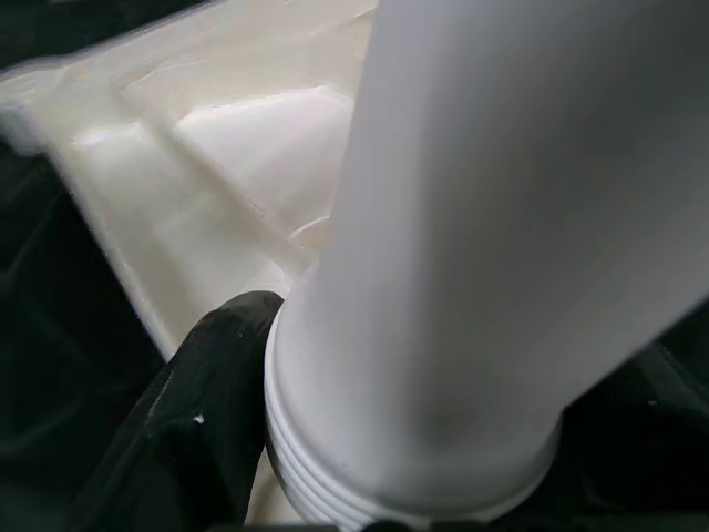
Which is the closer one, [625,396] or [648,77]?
[648,77]

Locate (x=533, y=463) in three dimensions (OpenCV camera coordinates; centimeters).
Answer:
(2.4, 2.8, 6.1)

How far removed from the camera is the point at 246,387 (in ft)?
0.20

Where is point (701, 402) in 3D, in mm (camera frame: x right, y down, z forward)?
(48, 20, 62)

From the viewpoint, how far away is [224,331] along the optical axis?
0.219ft

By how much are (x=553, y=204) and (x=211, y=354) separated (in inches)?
1.89

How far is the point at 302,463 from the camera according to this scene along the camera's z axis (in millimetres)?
60

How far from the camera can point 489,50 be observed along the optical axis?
0.04 metres

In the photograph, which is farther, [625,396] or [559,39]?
[625,396]

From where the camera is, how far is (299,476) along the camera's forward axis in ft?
0.20

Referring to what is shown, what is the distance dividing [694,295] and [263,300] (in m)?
0.06

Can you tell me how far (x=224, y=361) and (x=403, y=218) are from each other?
32 millimetres

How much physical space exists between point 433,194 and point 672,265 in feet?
0.10

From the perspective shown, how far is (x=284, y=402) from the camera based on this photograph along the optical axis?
62 mm

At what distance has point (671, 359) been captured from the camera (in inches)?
2.63

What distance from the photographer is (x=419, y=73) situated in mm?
43

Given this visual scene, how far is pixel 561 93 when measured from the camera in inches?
1.60

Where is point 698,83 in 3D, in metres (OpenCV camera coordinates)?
(0.031, -0.016, 0.040)

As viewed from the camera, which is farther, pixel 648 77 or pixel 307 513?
pixel 307 513

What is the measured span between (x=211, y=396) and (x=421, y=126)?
42mm
